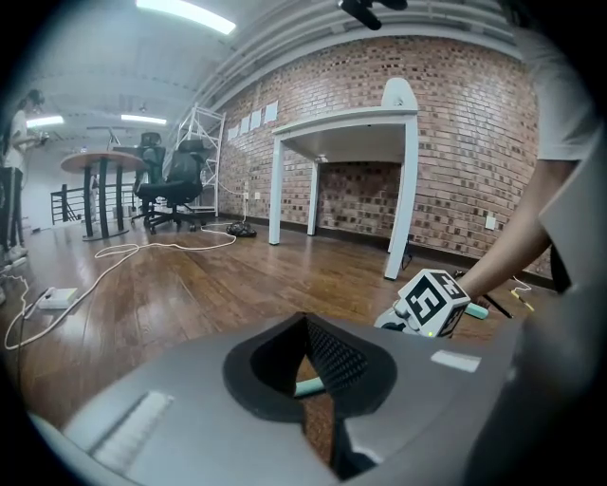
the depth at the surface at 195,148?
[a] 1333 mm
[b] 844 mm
a
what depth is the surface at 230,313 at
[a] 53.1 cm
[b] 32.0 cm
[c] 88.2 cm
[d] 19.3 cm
b
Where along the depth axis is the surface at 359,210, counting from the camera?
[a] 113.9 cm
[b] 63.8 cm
a
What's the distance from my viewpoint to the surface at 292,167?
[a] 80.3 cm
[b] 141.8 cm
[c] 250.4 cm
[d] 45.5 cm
b
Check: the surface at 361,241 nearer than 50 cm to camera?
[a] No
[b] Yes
a
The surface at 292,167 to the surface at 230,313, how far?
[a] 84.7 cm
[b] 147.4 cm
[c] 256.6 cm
b
